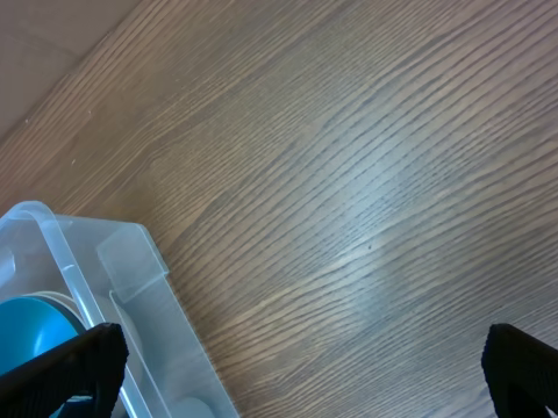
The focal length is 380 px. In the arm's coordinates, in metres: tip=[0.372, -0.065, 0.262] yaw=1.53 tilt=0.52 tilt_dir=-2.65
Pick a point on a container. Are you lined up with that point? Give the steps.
Container: pixel (68, 247)
Spot straight below the gripper: (381, 248)
Error right in the image ~ -0.237 m
Error up in the image ~ 0.004 m
Image right, in the arm's axes = (cos(yaw), sin(yaw)) = (cos(1.53), sin(1.53)) = (0.041, 0.999)
Image up, in the arm's axes = (-sin(yaw), cos(yaw)) = (-0.999, 0.041)
Move = error right * image right + error up * image up = -0.237 * (0.041, 0.999) + 0.004 * (-0.999, 0.041) = (-0.014, -0.237) m
Goal = tip + move = (0.372, -0.065) + (-0.014, -0.237) = (0.358, -0.302) m
Length of the move = sqrt((-0.014)**2 + (-0.237)**2) = 0.237 m
Lined up (within 0.02 m)? 0.237 >= 0.02, so no
